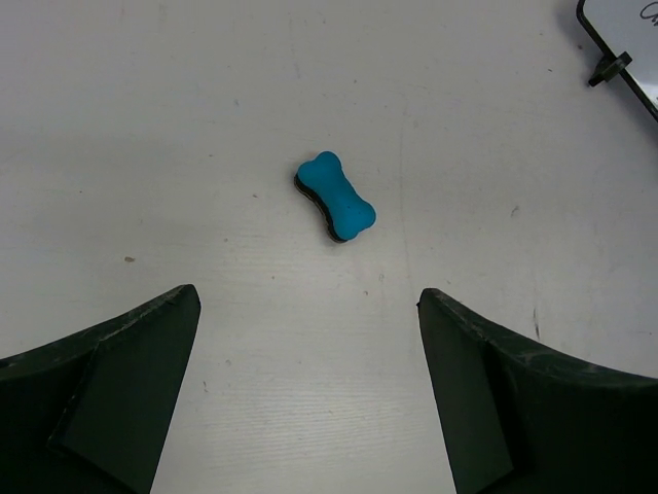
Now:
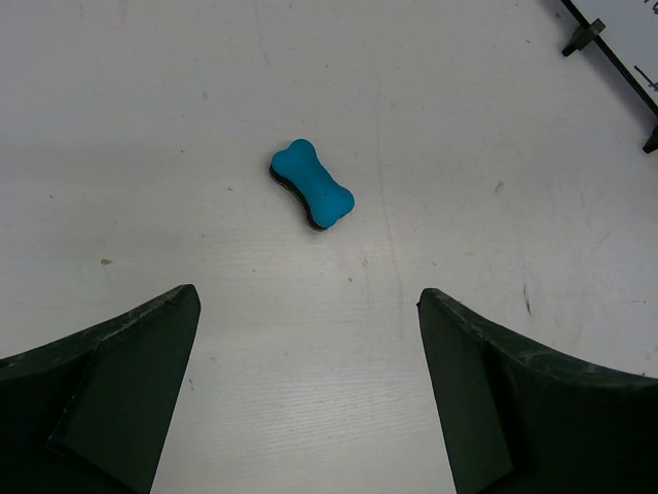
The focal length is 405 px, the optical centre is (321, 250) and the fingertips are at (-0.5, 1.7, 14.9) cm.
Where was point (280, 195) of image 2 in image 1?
[303, 204]
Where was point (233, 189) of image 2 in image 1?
[258, 196]
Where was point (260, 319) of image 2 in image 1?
[277, 326]
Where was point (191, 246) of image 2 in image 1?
[214, 249]
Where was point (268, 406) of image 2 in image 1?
[279, 412]
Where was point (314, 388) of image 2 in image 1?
[324, 398]
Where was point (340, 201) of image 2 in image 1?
[362, 215]
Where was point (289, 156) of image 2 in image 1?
[315, 168]
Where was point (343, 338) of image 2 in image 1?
[356, 350]
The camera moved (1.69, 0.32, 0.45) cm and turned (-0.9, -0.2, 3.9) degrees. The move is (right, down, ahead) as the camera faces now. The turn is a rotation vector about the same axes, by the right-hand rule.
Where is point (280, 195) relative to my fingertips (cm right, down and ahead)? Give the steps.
Same point in image 1: (303, 204)
Lens distortion: small
Corrected for the turn = (303, 204) rotated by (0.9, 0.2, -3.9) degrees = (301, 199)
Shift in x = 301 - 280 = 21 px
Pixels from centre = 301 - 321 = -20 px
Depth = (focal length * move right - pixels from centre * move ahead) / shift = (405 * 1.69 - (-20) * 0.45) / 21 = (684.45 - (-9)) / 21 = 693.45 / 21 = 33.0 cm
Right of the camera = (x - centre x) * depth / focal length = (280 - 321) * 33.0 / 405 = -3.3 cm
Down from the camera = (y - centre y) * depth / focal length = (195 - 250) * 33.0 / 405 = -4.5 cm
From the fingertips = (right, down, depth) - fingertips = (-3.3, -4.5, 33.0) - (-0.5, 1.7, 14.9) = (-2.8, -6.2, 18.1) cm
Between the fingers? no
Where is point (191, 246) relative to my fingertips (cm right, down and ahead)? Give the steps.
Same point in image 1: (214, 249)
Lens distortion: small
Corrected for the turn = (214, 249) rotated by (0.9, 0.2, -3.9) degrees = (215, 250)
Shift in x = 215 - 191 = 24 px
Pixels from centre = 215 - 321 = -106 px
Depth = (focal length * move right - pixels from centre * move ahead) / shift = (405 * 1.69 - (-106) * 0.45) / 24 = (684.45 - (-47.7)) / 24 = 732.15 / 24 = 30.5 cm
Right of the camera = (x - centre x) * depth / focal length = (191 - 321) * 30.5 / 405 = -9.8 cm
Down from the camera = (y - centre y) * depth / focal length = (246 - 250) * 30.5 / 405 = -0.3 cm
From the fingertips = (right, down, depth) - fingertips = (-9.8, -0.3, 30.5) - (-0.5, 1.7, 14.9) = (-9.3, -2.0, 15.6) cm
Between the fingers? no
